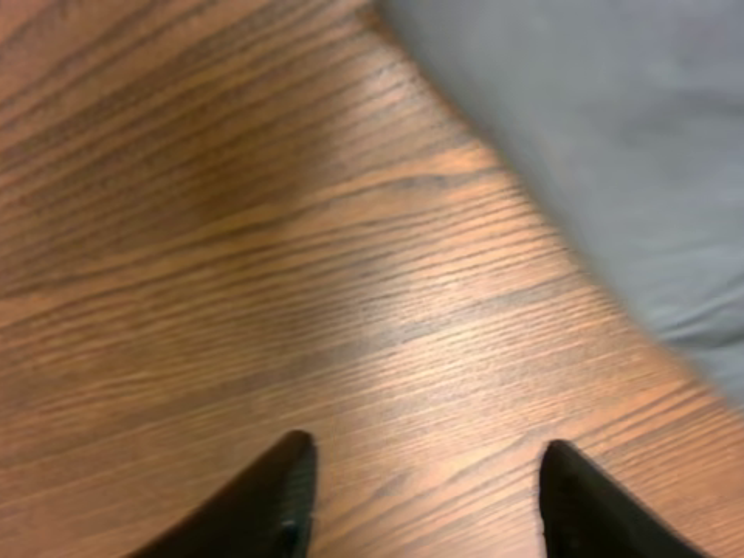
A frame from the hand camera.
| planar gripper move to the grey fabric at column 702, row 124 | right 11.7 centimeters / up 3.8 centimeters |
| estimated depth of the grey fabric at column 702, row 124 | 21.4 centimeters |
